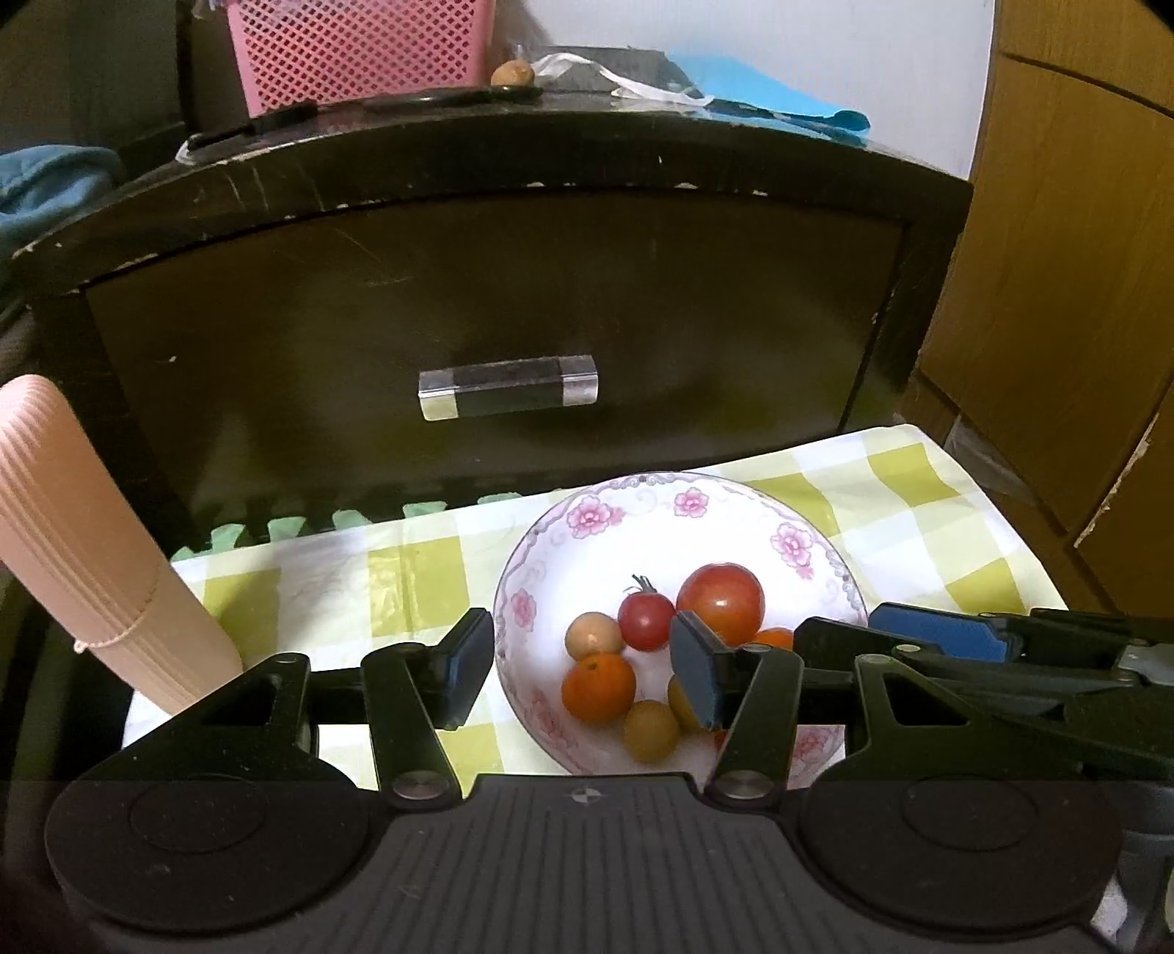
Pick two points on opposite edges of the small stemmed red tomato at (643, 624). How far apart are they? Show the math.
Physical size ≈ 3.0 cm
Endpoints: (636, 648), (654, 589)
Size in the image = √((654 − 636)² + (648 − 589)²) = 62 px
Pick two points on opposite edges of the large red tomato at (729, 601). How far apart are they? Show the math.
Physical size ≈ 4.1 cm
Endpoints: (690, 574), (761, 623)
Size in the image = √((761 − 690)² + (623 − 574)²) = 86 px
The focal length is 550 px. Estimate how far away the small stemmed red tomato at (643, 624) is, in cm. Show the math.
Distance from the camera = focal length × physical size / size in the image = 550 × 3.0 / 62 = 26.6 cm
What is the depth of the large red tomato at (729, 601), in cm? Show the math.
Distance from the camera = focal length × physical size / size in the image = 550 × 4.1 / 86 = 26.2 cm
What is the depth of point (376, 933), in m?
0.036
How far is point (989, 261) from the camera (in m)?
0.622
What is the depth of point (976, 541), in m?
0.305
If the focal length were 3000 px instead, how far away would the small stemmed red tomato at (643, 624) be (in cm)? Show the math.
Distance from the camera = focal length × physical size / size in the image = 3000 × 3.0 / 62 = 145.2 cm
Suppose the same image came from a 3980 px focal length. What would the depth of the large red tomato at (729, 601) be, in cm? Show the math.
Distance from the camera = focal length × physical size / size in the image = 3980 × 4.1 / 86 = 189.7 cm
